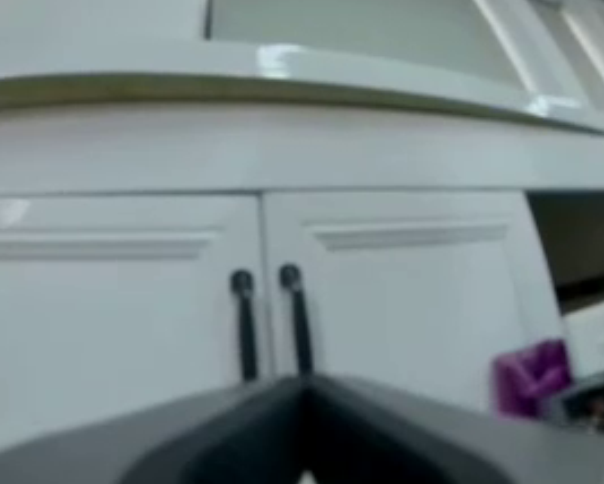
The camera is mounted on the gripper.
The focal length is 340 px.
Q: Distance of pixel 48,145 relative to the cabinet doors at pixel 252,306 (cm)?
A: Approximately 22.5 cm.
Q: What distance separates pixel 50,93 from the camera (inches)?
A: Roughly 9.7 in.
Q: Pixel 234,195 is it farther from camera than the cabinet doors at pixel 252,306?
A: Yes.
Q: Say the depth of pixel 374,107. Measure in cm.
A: The depth is 33.2 cm.
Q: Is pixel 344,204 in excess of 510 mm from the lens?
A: No.
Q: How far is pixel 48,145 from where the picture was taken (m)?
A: The camera is 0.249 m from pixel 48,145.
